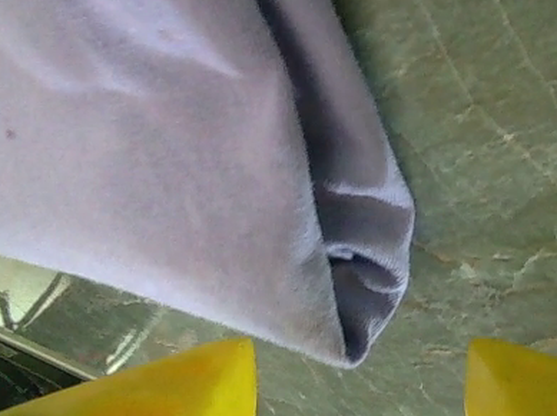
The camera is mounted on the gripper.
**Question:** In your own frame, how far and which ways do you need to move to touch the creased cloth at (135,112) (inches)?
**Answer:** 1.6 in left, then 1.4 in up, then 1.0 in forward

